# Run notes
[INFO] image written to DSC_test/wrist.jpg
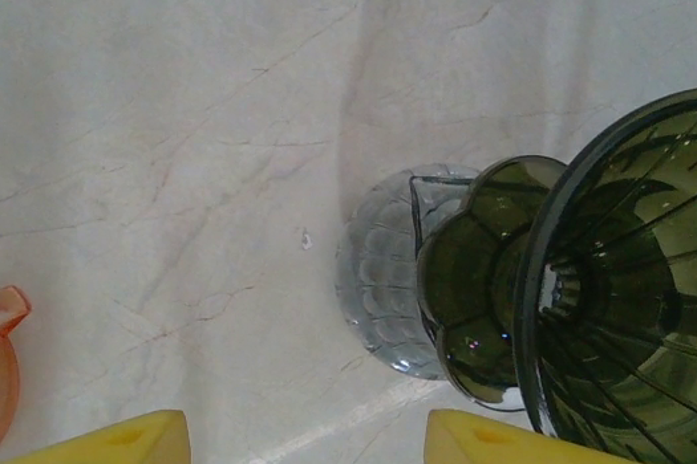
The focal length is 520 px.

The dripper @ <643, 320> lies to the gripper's right.
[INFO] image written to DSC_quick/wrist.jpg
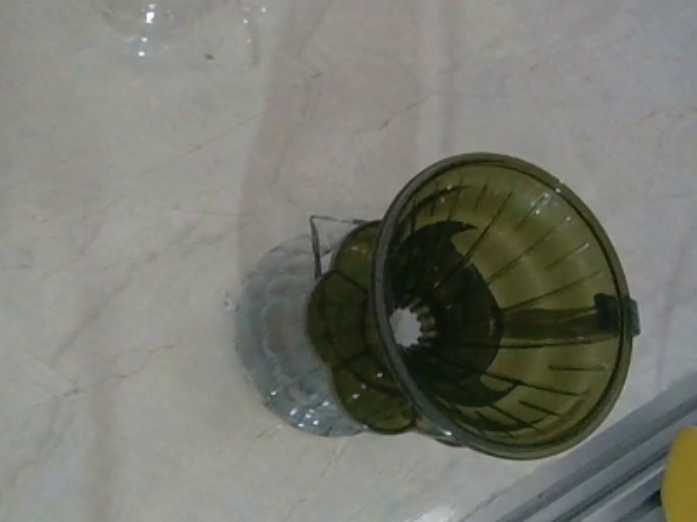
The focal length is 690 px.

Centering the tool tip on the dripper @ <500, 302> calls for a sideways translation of 7.9 cm right.
